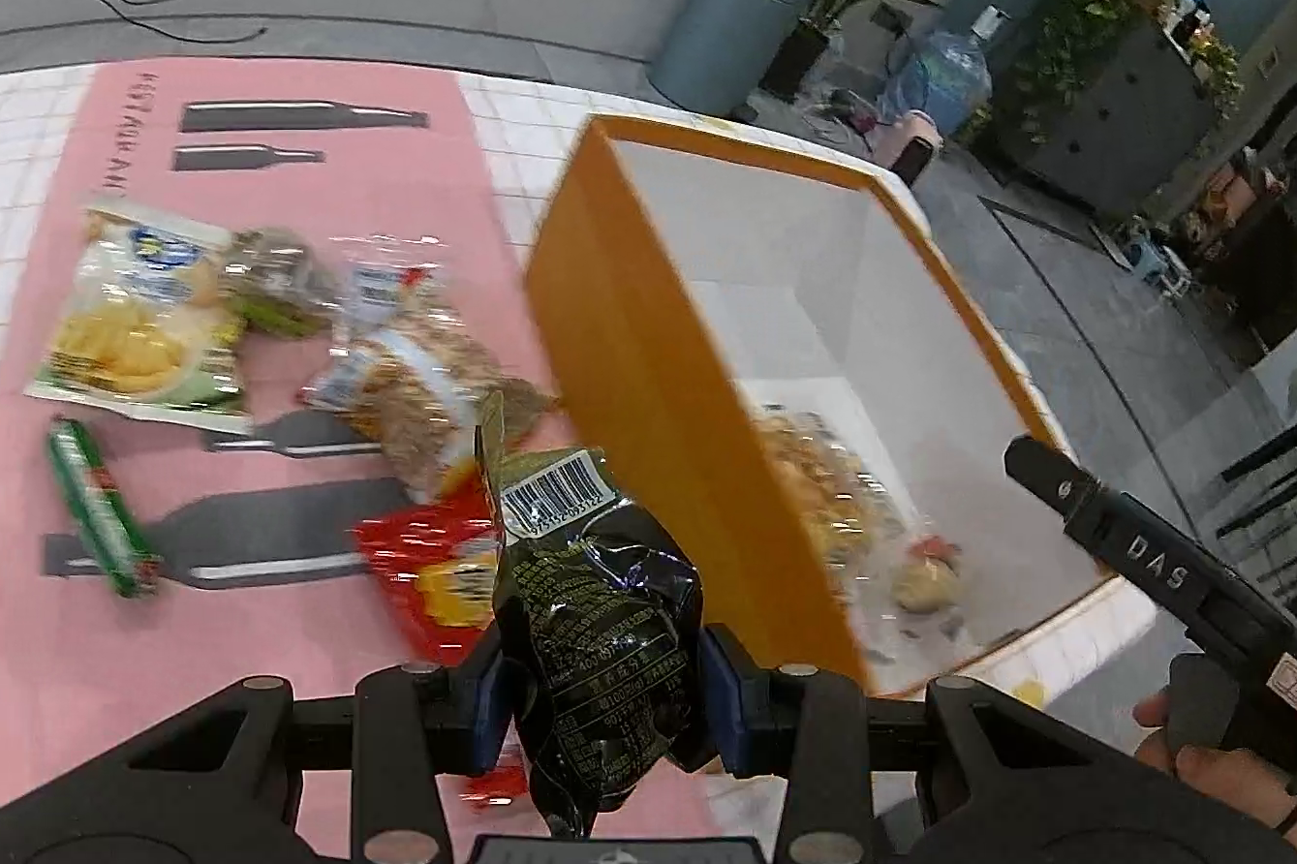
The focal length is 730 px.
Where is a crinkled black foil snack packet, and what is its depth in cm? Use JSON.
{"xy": [600, 605], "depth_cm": 12.6}
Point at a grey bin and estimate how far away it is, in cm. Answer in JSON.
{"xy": [745, 6], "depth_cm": 126.8}
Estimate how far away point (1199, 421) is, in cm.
209.2
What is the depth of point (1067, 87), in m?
1.914
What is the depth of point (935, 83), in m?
1.891
